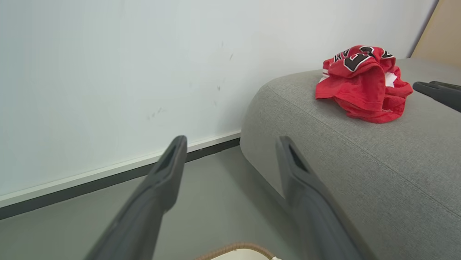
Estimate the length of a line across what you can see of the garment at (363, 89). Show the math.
Actual size ≈ 13.7 cm
Edge pixels: (355, 117), (377, 47)
Apparent size = sqrt((377 - 355)^2 + (117 - 47)^2) = 73 px
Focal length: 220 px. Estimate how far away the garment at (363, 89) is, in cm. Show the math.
Distance from the camera = focal length * actual size / apparent size = 220 * 13.7 / 73 = 41.3 cm
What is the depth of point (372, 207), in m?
0.373
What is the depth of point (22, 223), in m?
0.498
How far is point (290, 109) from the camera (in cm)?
49.9
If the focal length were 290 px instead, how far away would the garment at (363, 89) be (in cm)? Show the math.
Distance from the camera = focal length * actual size / apparent size = 290 * 13.7 / 73 = 54.4 cm
